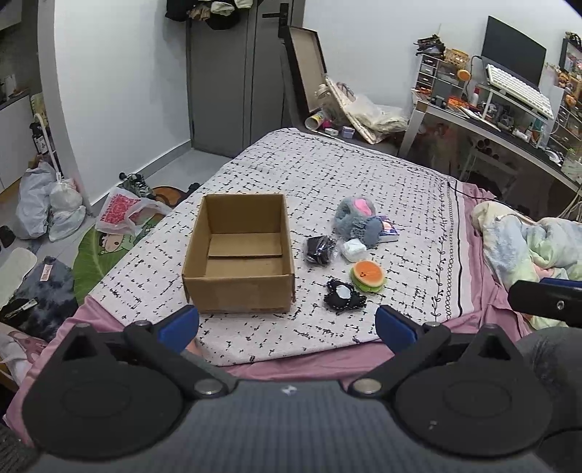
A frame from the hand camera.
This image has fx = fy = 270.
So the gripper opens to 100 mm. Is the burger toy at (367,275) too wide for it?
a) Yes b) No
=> b)
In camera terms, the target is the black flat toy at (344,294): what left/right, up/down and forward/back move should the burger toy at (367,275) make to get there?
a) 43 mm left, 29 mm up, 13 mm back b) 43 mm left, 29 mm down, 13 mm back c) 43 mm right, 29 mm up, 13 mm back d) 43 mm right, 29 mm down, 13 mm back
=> b)
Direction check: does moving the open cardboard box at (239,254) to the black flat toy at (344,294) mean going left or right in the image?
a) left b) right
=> b)
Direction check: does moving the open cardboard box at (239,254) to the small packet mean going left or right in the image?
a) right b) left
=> a)
